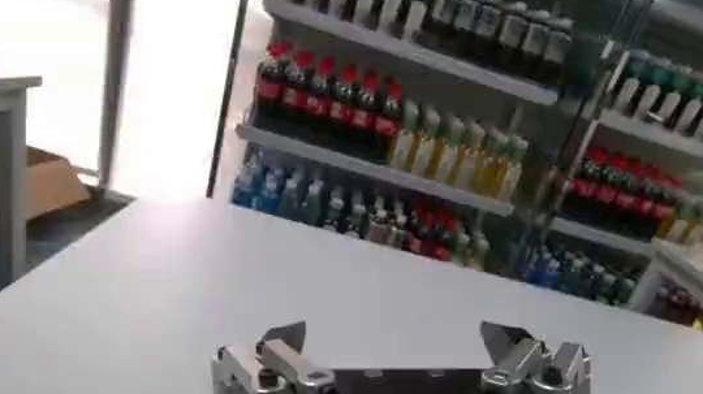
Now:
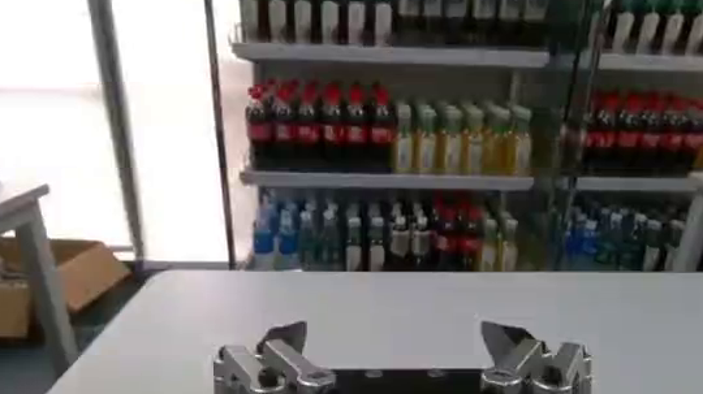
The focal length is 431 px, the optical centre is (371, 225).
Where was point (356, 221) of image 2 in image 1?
[338, 203]
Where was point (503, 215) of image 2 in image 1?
[477, 234]
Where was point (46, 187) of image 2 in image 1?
[39, 80]
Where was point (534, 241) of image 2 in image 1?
[499, 266]
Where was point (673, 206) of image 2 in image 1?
[629, 266]
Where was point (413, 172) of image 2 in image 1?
[405, 170]
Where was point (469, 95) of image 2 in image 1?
[473, 113]
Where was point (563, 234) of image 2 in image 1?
[527, 266]
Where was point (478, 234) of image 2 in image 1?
[450, 246]
